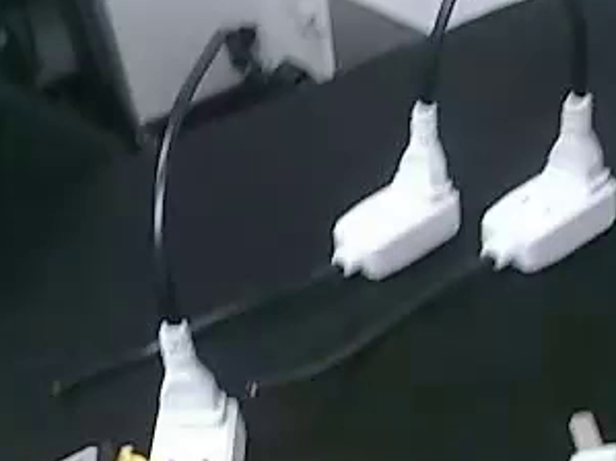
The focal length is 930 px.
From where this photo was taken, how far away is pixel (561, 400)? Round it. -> 33 cm
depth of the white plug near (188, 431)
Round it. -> 31 cm
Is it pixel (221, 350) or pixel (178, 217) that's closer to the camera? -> pixel (221, 350)
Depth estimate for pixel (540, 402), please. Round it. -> 33 cm
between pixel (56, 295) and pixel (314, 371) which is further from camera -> pixel (56, 295)
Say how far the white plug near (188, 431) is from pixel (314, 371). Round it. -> 6 cm
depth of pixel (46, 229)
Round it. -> 46 cm
